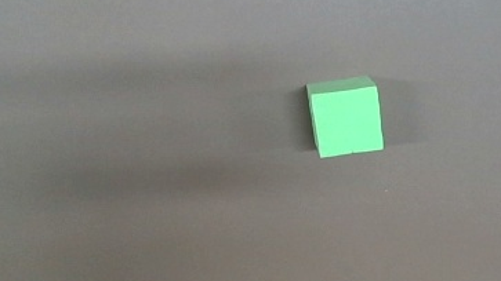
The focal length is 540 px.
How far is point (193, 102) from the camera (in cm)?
53.5
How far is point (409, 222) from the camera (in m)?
0.572
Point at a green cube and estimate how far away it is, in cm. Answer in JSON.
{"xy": [347, 123], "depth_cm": 48.1}
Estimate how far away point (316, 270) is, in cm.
59.0
